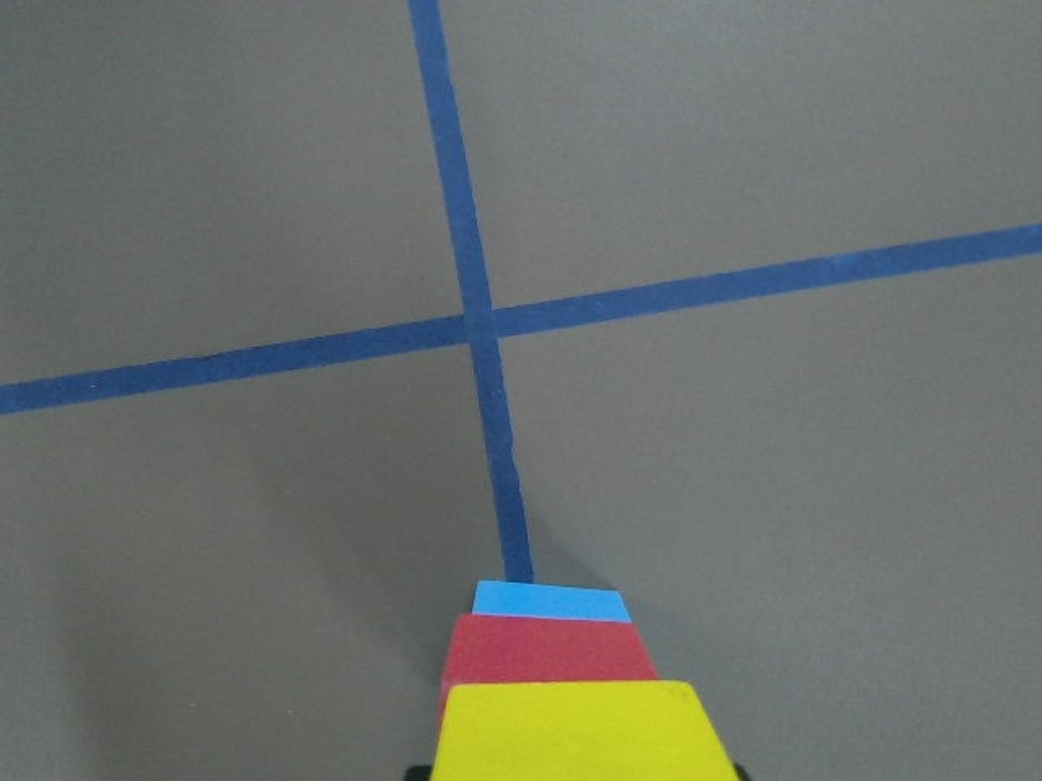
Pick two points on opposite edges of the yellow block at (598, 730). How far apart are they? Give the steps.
Real size ≈ 5.1 cm
Opposite edges: (442, 730), (712, 730)
Size in the image = 712 - 442 = 270 px
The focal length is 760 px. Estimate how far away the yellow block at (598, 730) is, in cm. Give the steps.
Depth = focal length · real size / size in the image = 760 · 5.1 / 270 = 14.4 cm
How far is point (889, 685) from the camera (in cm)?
26.6
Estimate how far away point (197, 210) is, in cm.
26.1
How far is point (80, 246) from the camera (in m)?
0.262
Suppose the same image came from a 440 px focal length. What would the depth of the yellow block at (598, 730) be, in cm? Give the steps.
Depth = focal length · real size / size in the image = 440 · 5.1 / 270 = 8.3 cm
